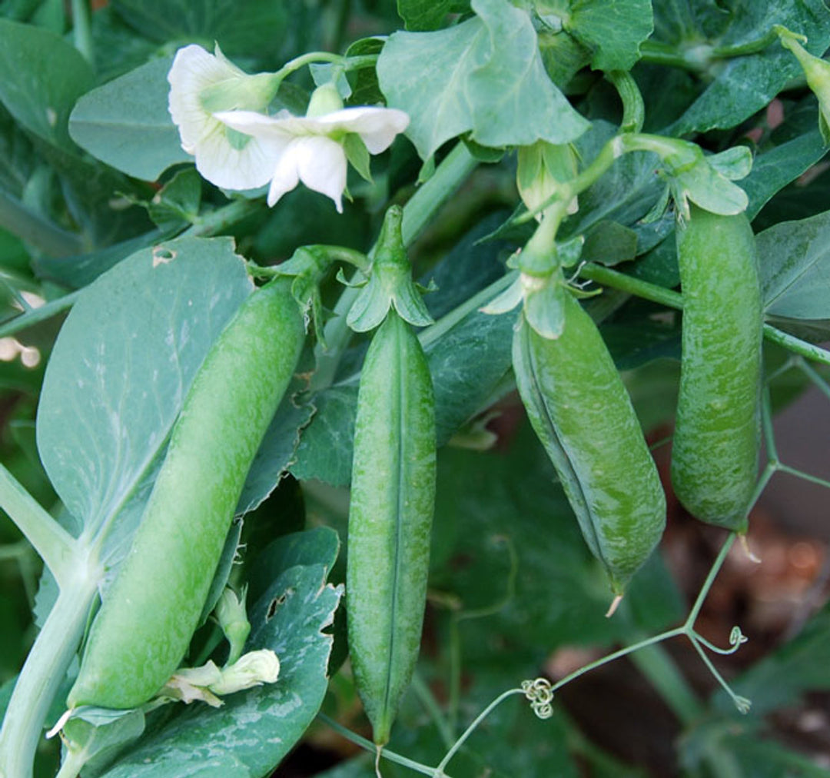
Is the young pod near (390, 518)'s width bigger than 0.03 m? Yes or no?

no

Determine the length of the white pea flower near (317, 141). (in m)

0.030 m

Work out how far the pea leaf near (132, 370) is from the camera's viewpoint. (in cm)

28.4 cm

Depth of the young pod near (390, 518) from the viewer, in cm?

26.1 cm

